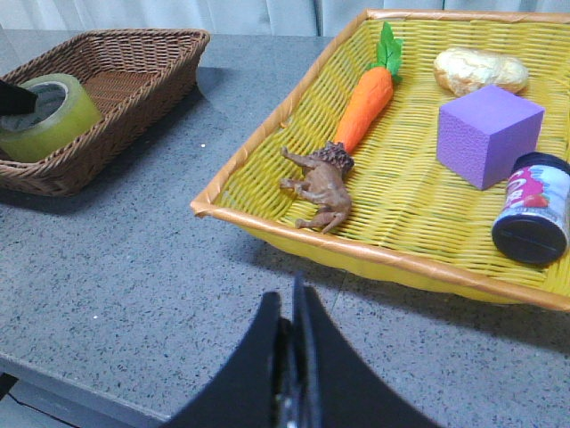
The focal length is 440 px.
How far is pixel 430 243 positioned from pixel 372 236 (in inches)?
1.80

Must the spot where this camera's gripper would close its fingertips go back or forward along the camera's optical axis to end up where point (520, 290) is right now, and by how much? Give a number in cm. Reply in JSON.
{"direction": "forward", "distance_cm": 13.2}

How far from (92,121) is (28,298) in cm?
21.4

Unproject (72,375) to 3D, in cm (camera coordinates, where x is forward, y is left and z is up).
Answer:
(31.2, 14.8, -12.1)

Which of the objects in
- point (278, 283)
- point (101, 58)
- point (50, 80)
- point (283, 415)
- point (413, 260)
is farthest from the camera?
point (101, 58)

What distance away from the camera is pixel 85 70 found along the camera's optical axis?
0.682m

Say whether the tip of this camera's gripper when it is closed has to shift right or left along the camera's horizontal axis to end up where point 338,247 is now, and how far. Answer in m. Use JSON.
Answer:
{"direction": "right", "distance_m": 0.034}

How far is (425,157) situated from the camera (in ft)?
1.451

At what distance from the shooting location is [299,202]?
1.342ft

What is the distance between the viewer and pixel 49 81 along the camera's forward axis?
0.506m

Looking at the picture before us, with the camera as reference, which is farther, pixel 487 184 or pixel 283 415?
pixel 487 184

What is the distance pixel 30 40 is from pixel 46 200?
2.013 ft

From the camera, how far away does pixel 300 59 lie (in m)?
0.684

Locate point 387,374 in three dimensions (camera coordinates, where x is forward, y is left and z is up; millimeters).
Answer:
(284, -68, -110)

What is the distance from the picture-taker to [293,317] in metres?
0.099

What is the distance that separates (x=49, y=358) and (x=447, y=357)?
28.1 centimetres

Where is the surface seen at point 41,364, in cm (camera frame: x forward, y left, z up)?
(32.2, 17.5, -11.7)

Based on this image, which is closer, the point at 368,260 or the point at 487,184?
the point at 368,260

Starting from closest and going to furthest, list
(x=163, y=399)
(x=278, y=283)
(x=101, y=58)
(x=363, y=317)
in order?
(x=163, y=399) → (x=363, y=317) → (x=278, y=283) → (x=101, y=58)

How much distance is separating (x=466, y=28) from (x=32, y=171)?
0.492m

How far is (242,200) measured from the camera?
14.57 inches

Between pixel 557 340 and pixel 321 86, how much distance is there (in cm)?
32.6

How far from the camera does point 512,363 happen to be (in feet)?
0.916

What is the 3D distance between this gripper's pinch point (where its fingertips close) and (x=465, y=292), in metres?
0.198

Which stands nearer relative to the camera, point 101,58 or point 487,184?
point 487,184

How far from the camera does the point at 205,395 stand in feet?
0.229

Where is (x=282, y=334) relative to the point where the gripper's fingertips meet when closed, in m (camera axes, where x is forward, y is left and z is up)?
(-0.026, 0.003, 0.005)
